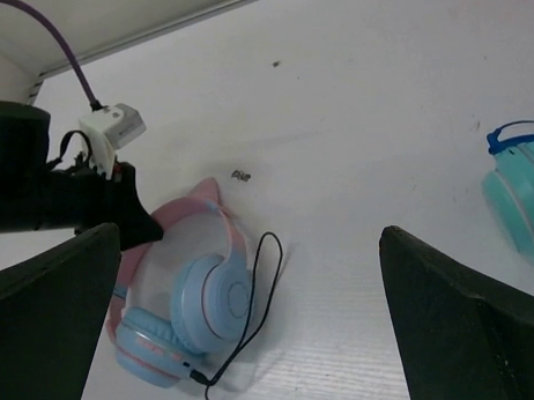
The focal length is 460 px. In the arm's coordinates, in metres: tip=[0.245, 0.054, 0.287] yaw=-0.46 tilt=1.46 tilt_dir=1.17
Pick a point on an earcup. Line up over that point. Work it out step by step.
Earcup: at (151, 353)
Going straight down, the gripper lands at: (435, 367)
Gap right in the picture ~ -0.220 m
Gap up in the picture ~ 0.018 m
Picture right, in the arm's axes = (cos(yaw), sin(yaw)) = (cos(-0.46), sin(-0.46)) = (0.896, -0.444)
Picture up, in the arm's axes = (-sin(yaw), cos(yaw)) = (0.444, 0.896)
Move = gap right * picture right + gap up * picture up = -0.220 * (0.896, -0.444) + 0.018 * (0.444, 0.896) = (-0.189, 0.114) m
New position = tip + move = (0.245, 0.054) + (-0.189, 0.114) = (0.056, 0.168) m
Length of the move = sqrt((-0.189)**2 + 0.114**2) = 0.221 m
Lined up before moving (within 0.02 m)? 0.221 >= 0.02, so no
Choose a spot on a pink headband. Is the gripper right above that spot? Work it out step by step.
Pink headband: at (202, 201)
Going straight down, the gripper lands at: (435, 367)
Gap right in the picture ~ -0.220 m
Gap up in the picture ~ 0.194 m
Picture right, in the arm's axes = (cos(yaw), sin(yaw)) = (cos(-0.46), sin(-0.46)) = (0.896, -0.444)
Picture up, in the arm's axes = (-sin(yaw), cos(yaw)) = (0.444, 0.896)
Move = gap right * picture right + gap up * picture up = -0.220 * (0.896, -0.444) + 0.194 * (0.444, 0.896) = (-0.111, 0.272) m
New position = tip + move = (0.245, 0.054) + (-0.111, 0.272) = (0.134, 0.326) m
Length of the move = sqrt((-0.111)**2 + 0.272**2) = 0.294 m
Lined up (within 0.02 m)? 0.294 >= 0.02, so no
